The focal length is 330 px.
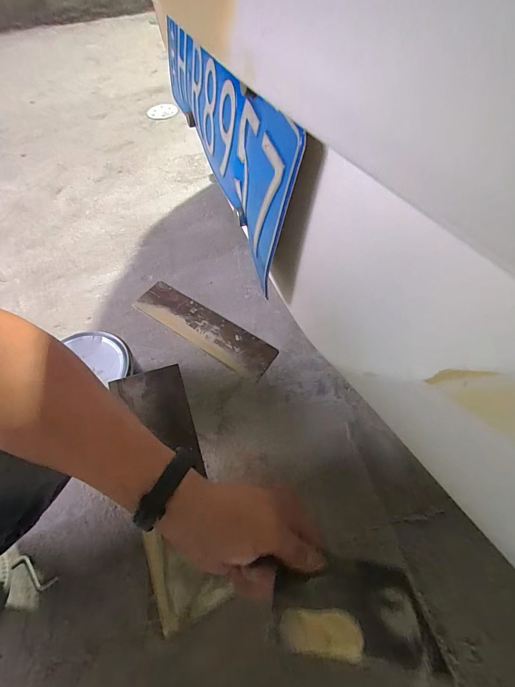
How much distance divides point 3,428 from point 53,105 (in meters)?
1.396

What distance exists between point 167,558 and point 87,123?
4.342ft

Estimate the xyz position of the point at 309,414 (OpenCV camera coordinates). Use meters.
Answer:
(0.094, 0.124, 0.616)

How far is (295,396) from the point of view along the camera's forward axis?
63.6 centimetres

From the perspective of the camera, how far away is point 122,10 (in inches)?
65.86

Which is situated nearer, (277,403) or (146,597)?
(146,597)

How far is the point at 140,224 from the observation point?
0.872m

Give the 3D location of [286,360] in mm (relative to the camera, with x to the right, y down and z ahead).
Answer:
(57, 30, 675)

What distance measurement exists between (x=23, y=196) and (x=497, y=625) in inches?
52.08

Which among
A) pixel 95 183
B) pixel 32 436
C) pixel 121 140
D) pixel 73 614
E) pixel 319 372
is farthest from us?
pixel 121 140

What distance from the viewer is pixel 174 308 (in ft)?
2.403

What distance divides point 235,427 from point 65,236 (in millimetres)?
680

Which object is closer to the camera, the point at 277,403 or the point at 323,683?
the point at 323,683

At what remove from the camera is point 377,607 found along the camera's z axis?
289mm

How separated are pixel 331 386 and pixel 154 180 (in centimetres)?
81.3

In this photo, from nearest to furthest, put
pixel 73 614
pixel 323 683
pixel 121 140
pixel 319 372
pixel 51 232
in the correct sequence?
pixel 323 683
pixel 73 614
pixel 319 372
pixel 51 232
pixel 121 140

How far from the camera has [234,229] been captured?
84.7 cm

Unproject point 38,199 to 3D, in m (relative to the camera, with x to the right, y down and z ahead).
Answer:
(-0.637, -0.422, 0.916)

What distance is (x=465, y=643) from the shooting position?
0.461 meters

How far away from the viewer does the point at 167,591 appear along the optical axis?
1.511 ft

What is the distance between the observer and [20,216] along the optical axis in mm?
871

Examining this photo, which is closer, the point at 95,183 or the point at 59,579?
the point at 59,579

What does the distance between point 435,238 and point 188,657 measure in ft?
1.856
